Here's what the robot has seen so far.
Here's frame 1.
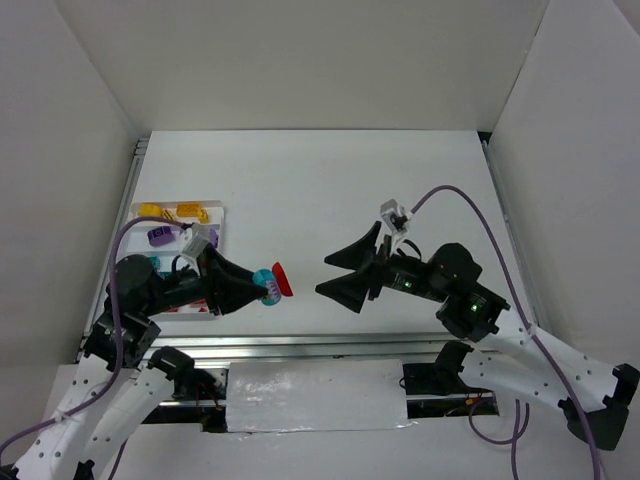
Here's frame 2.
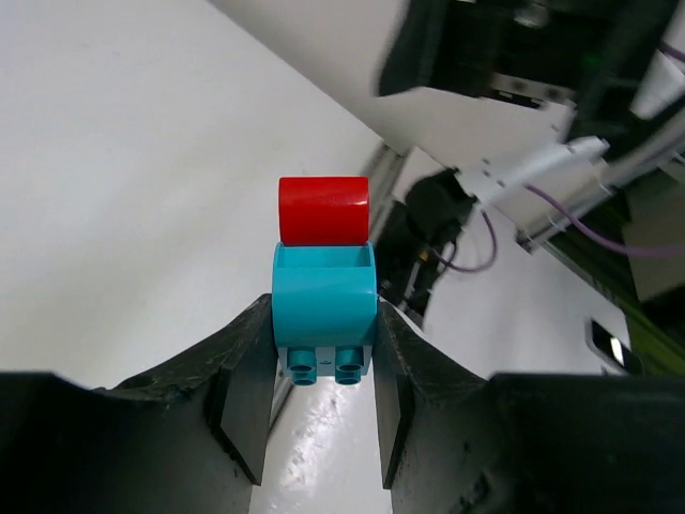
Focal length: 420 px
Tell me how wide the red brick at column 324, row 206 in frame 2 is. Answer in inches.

1.2 in

